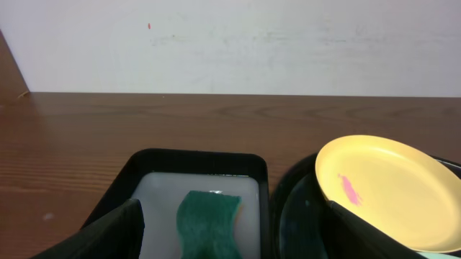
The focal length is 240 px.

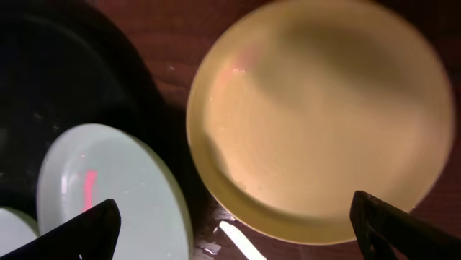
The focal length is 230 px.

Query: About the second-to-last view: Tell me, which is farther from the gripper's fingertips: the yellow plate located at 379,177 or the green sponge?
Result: yellow plate
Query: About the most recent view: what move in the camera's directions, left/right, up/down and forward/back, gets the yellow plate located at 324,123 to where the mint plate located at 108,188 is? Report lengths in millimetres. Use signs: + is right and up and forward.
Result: -194, -63, +42
